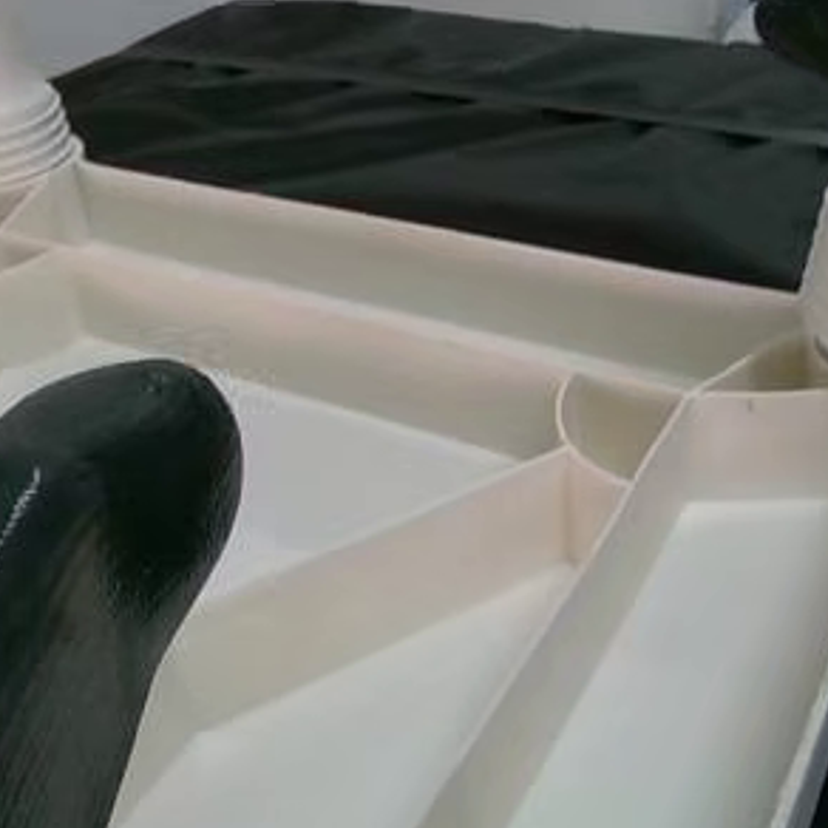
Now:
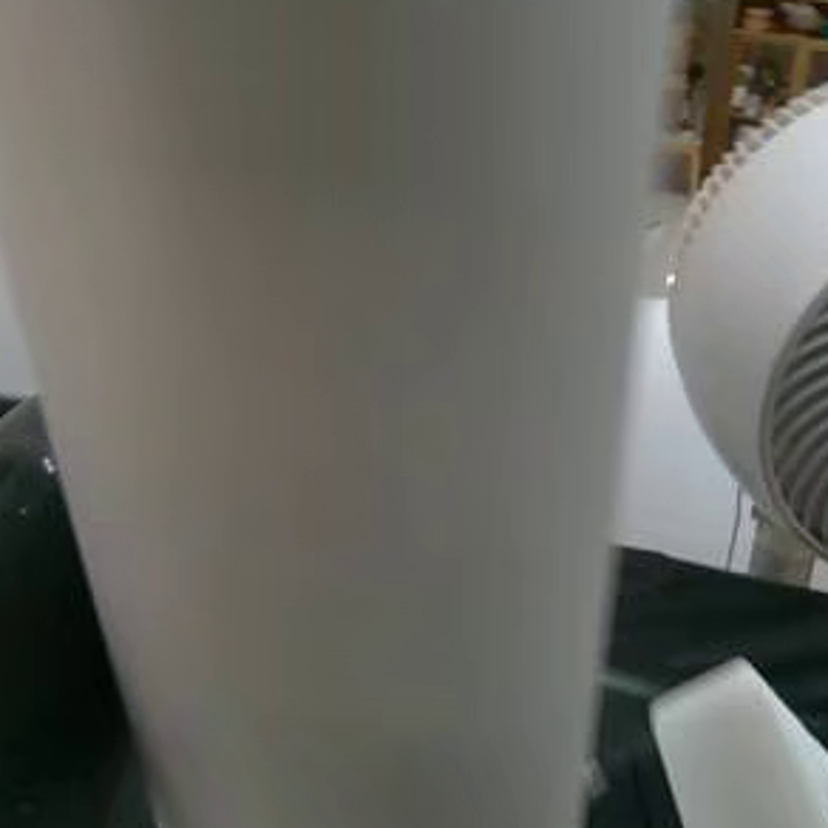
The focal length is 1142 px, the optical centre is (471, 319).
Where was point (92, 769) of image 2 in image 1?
on the gripper
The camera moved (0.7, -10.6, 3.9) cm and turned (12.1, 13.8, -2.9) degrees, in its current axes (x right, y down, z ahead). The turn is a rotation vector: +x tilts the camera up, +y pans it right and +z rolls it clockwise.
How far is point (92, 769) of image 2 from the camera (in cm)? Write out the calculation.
Match in image 1: it moves with the camera, so can't triangulate
Depth ≈ 6.8 cm
